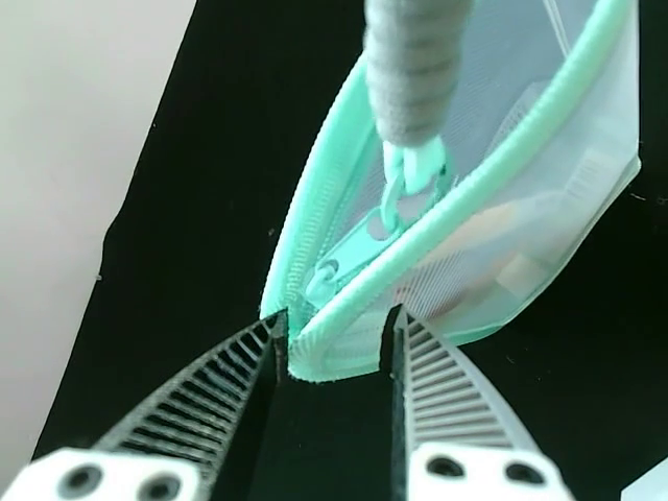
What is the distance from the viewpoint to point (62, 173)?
16.97 inches

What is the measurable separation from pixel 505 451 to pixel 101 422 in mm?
441

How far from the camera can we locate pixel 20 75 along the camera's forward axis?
390 mm

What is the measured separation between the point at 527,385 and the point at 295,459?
168 mm

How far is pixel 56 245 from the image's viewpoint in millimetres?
443

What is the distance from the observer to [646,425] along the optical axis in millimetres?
243

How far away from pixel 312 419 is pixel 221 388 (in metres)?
0.25

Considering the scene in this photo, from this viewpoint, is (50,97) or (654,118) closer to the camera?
(654,118)

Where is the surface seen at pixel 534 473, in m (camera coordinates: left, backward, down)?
(-0.033, -0.075, 0.036)

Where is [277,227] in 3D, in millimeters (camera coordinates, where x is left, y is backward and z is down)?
(34, -347, -13)

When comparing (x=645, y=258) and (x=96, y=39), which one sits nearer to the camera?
(x=645, y=258)

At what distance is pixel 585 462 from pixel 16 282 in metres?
0.48

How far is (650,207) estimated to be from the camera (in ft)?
0.79

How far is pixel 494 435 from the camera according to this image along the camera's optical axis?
0.09m

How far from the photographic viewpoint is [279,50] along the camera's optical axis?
0.34 metres

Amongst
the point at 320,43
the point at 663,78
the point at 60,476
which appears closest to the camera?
the point at 60,476

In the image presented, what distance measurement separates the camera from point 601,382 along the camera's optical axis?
25.1 cm

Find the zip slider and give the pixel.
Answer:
(360, 245)
